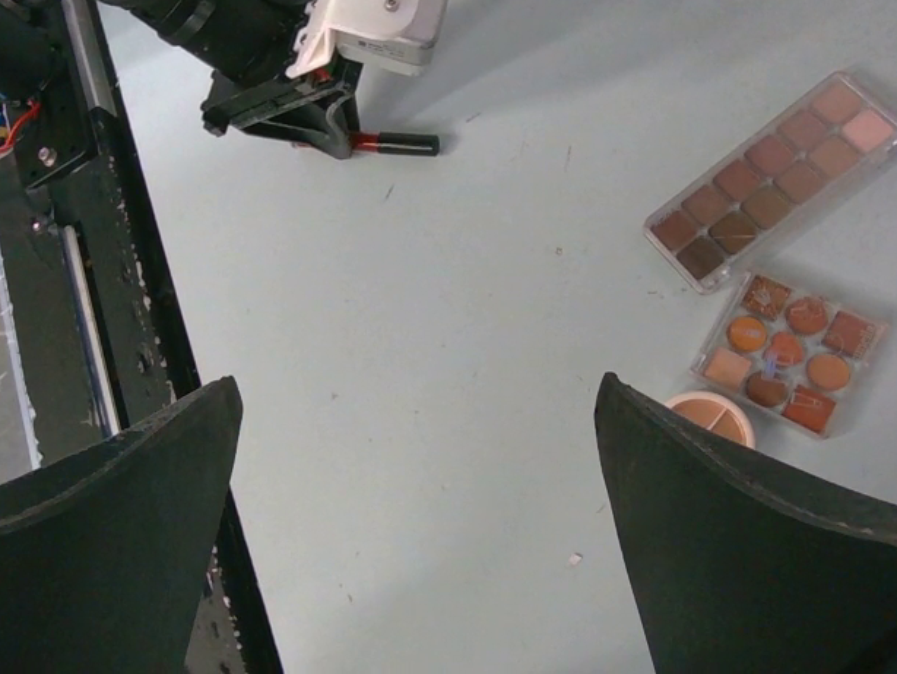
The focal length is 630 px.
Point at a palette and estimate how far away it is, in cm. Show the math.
Position in the image: (831, 139)
Endpoints: (672, 265), (878, 103)
Span in the image = √((878 − 672)² + (265 − 103)²) = 262 px
True span ≈ 13.4 cm
Distance from the camera = focal length × true span ÷ span in the image = 630 × 13.4 ÷ 262 = 32.2 cm
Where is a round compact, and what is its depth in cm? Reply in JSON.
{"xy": [706, 402], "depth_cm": 31.3}
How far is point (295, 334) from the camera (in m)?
0.408
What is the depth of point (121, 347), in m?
0.448
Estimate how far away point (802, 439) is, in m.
0.311
